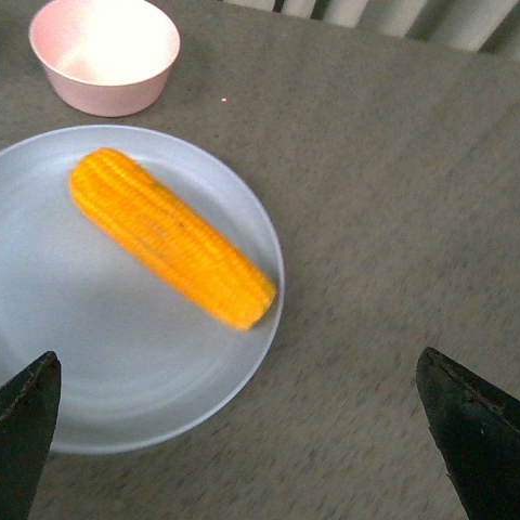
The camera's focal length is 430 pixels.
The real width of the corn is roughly 4.5 cm.
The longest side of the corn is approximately 15.0 cm.
